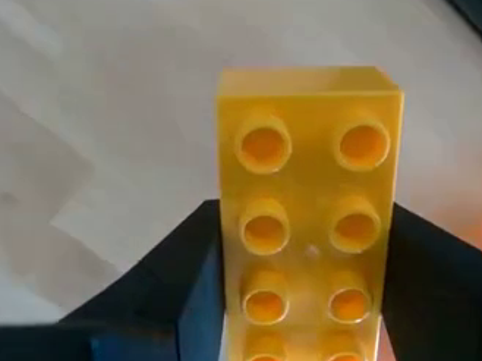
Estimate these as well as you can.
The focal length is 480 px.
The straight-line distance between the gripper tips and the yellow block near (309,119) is 1.5 inches.
